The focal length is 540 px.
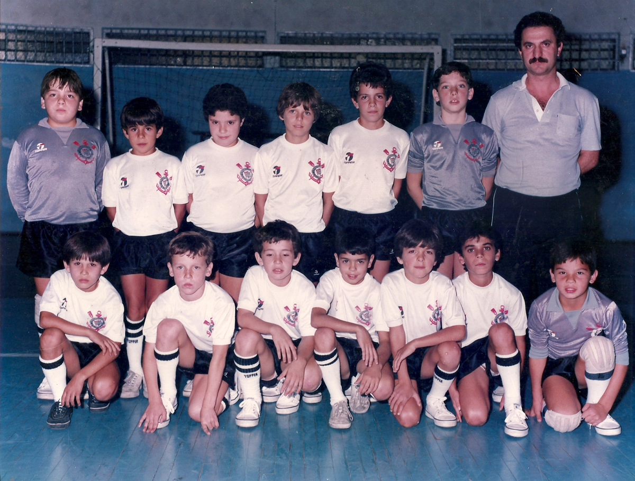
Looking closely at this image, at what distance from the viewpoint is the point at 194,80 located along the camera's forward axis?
7.64 metres

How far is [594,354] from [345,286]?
1.34m

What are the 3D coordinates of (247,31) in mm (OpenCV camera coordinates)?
(-1098, -3278, 8484)

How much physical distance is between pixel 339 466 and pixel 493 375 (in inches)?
49.0

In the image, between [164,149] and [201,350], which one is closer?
[201,350]

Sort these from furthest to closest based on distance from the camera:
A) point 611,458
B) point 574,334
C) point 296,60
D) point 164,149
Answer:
point 296,60
point 164,149
point 574,334
point 611,458

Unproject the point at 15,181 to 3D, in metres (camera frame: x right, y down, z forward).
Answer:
(-1.82, -0.36, 3.27)

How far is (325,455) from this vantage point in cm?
248

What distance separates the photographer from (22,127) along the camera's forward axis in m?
7.95

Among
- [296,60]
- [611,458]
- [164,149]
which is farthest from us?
[296,60]

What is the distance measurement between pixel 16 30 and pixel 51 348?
7.19 meters

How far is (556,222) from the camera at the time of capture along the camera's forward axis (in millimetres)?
3213

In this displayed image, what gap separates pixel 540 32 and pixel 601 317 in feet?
5.41

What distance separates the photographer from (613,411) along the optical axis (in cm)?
293

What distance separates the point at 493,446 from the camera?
2.57 m

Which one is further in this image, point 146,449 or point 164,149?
point 164,149

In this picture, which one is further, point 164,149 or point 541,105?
point 164,149

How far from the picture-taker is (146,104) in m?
3.26

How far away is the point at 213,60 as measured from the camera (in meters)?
8.58

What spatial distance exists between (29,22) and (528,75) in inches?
307

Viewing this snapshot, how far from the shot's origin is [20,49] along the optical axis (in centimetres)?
814

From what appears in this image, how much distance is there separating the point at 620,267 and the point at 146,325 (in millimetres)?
6276

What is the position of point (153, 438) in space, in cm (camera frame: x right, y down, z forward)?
(-79, 96, 263)
